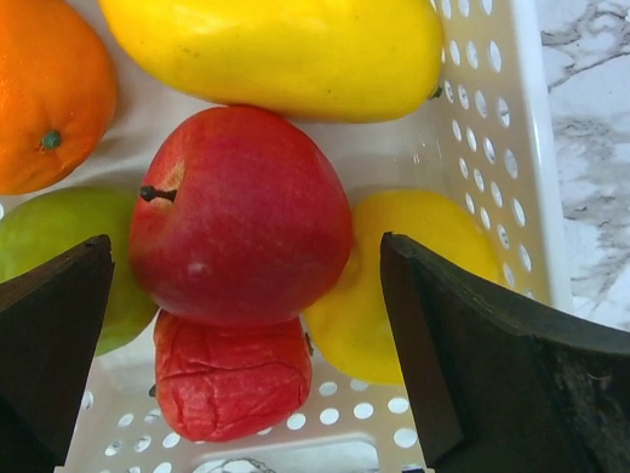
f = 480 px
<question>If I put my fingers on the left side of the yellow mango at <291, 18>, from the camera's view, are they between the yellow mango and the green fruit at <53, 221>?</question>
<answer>Yes</answer>
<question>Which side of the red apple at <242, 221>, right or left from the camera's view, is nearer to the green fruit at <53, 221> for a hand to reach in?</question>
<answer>Left</answer>
